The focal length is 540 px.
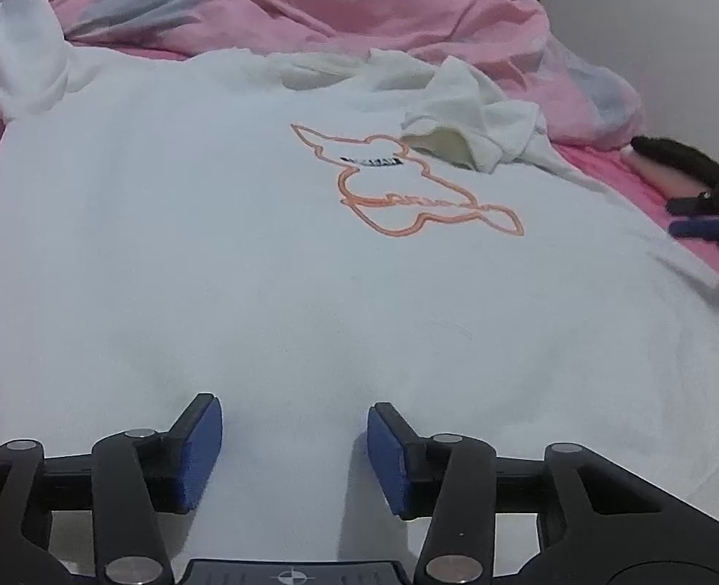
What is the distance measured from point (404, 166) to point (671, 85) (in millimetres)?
1579

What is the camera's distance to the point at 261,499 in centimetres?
13.4

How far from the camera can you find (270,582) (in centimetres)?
6.0

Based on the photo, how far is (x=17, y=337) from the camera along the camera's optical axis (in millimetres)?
148

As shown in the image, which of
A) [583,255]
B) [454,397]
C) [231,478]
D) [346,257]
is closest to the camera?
[231,478]

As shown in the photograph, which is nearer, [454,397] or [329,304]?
[454,397]

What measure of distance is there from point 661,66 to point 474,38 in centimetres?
125.0

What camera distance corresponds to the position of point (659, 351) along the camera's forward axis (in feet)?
0.85

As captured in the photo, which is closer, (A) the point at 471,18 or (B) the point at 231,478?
(B) the point at 231,478

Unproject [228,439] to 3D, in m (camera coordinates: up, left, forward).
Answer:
(-0.041, 0.036, 0.146)

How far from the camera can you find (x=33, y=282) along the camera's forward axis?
0.554ft

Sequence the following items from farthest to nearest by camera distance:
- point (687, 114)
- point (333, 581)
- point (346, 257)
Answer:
point (687, 114)
point (346, 257)
point (333, 581)

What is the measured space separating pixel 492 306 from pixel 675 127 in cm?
165.5

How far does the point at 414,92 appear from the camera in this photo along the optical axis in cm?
57.1

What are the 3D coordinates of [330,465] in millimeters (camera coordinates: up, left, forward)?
(-49, 8, 150)

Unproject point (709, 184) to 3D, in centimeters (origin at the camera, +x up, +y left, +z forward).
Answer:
(14.1, -48.0, 61.8)

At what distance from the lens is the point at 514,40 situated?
691 mm

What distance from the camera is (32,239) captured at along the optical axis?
0.614ft

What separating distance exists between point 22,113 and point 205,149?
120 mm

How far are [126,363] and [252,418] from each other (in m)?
0.04

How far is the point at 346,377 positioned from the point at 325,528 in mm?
59

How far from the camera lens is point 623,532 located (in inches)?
2.64

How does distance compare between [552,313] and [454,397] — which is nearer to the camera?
[454,397]
